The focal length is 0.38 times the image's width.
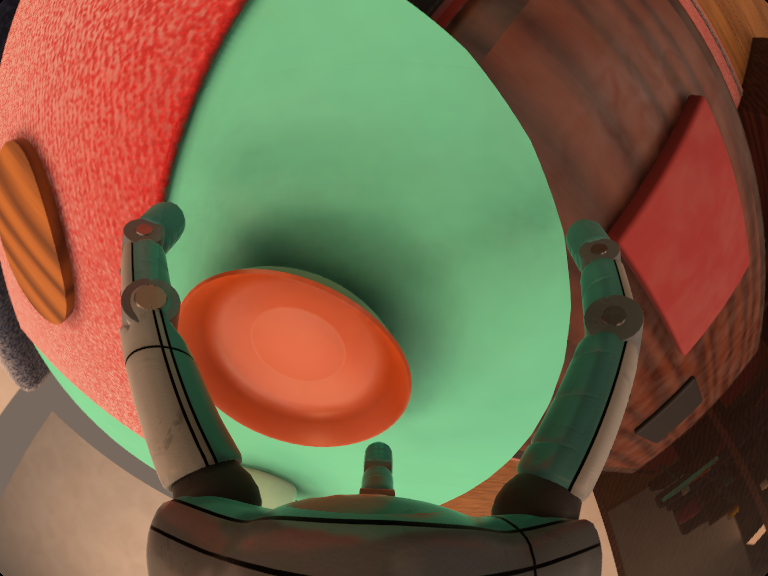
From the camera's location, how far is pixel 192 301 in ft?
0.378

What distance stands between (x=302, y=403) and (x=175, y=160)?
0.168 m

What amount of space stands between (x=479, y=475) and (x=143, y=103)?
0.420 metres

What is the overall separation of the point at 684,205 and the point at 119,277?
44.3cm

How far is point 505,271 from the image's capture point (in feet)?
0.458

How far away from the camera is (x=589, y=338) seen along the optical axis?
59mm

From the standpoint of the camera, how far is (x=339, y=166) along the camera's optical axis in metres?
0.117

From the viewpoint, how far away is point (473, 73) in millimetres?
93

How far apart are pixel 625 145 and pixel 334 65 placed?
0.214m

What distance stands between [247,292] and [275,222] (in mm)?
39

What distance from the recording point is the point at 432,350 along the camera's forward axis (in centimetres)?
16.7

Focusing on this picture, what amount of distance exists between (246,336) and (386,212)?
0.355 ft

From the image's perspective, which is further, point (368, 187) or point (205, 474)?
point (368, 187)

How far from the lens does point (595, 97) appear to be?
0.133m

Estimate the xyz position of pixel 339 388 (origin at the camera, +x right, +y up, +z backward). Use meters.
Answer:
(-0.028, -0.063, -0.172)

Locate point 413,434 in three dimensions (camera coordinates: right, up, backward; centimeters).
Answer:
(2.4, -12.0, -21.5)

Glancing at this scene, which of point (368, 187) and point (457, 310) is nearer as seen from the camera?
point (368, 187)

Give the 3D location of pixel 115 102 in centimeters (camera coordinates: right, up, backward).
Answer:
(-14.7, 10.1, -8.3)

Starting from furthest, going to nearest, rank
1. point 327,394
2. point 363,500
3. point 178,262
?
point 327,394 → point 178,262 → point 363,500

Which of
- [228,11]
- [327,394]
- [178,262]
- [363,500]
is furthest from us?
[327,394]

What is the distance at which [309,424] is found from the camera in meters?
0.175

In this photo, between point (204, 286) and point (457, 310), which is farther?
point (457, 310)

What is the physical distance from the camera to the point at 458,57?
90mm
